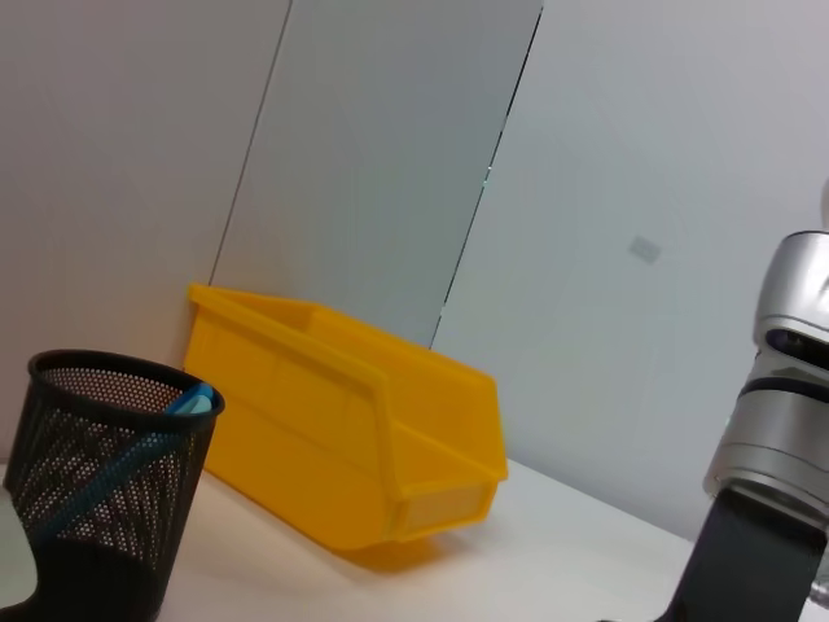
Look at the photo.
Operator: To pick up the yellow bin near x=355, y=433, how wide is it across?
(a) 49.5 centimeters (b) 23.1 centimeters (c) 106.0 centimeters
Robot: (b) 23.1 centimeters
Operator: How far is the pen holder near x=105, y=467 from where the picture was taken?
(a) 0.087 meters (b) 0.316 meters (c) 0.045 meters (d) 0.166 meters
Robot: (b) 0.316 meters
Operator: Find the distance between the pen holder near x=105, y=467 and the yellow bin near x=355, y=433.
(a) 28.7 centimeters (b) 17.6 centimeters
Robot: (b) 17.6 centimeters
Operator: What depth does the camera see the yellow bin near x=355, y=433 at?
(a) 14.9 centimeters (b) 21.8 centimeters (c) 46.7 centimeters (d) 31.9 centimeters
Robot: (c) 46.7 centimeters
